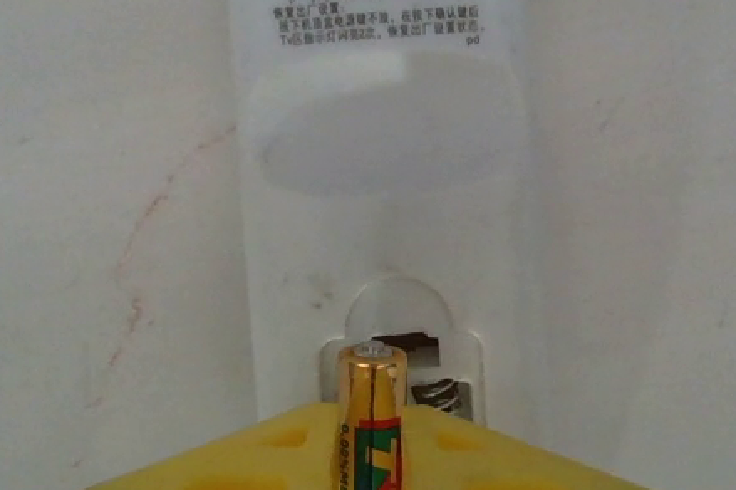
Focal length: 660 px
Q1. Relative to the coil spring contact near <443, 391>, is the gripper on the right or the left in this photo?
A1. left

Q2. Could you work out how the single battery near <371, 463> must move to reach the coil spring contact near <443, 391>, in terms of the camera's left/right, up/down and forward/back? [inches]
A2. right: 0.4 in, then up: 0.2 in, then forward: 0.6 in

